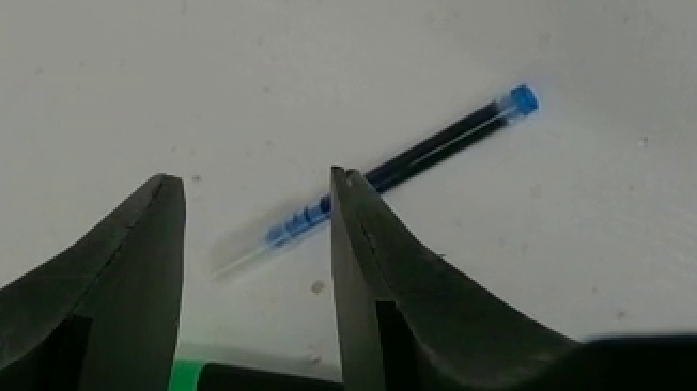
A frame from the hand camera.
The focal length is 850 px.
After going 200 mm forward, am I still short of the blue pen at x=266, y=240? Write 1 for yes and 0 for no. 0
